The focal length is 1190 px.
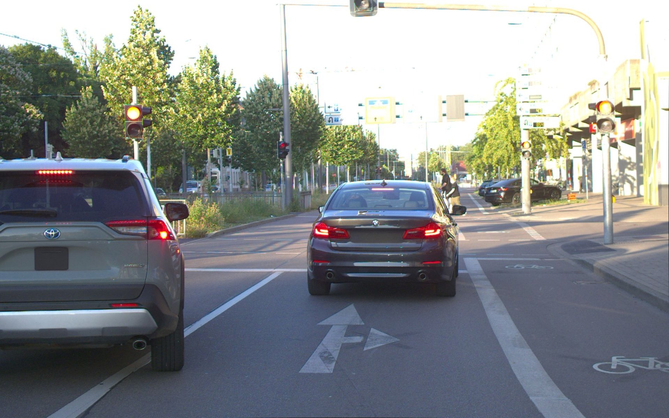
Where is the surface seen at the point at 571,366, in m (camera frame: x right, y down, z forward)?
(1.91, 1.28, 9.54)

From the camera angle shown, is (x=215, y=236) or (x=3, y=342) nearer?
(x=3, y=342)

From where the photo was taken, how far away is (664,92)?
51249 mm

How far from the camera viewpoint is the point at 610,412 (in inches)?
302

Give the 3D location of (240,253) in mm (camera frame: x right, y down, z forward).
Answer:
(-1744, 923, 22694)

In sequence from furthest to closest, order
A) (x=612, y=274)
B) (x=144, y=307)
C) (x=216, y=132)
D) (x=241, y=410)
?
(x=216, y=132), (x=612, y=274), (x=144, y=307), (x=241, y=410)

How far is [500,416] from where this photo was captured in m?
7.54

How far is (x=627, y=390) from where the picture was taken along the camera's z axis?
844 cm

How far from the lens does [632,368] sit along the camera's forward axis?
9.37 m

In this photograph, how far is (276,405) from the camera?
25.6 ft

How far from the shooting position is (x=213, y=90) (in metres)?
44.5

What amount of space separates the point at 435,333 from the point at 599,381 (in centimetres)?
293

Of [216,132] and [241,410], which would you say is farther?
[216,132]

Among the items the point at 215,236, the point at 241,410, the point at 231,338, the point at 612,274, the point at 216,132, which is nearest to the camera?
the point at 241,410

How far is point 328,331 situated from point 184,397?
3.64 meters

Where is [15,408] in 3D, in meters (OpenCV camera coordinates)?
(-2.09, 1.33, 7.85)

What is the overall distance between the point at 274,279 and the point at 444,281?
3.32 m

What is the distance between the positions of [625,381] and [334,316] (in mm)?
4533

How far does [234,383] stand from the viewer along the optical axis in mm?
8688

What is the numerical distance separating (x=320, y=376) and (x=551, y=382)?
66.9 inches

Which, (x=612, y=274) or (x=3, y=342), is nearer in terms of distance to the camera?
(x=3, y=342)

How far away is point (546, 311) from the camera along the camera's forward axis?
1337cm

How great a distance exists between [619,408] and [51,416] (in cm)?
367
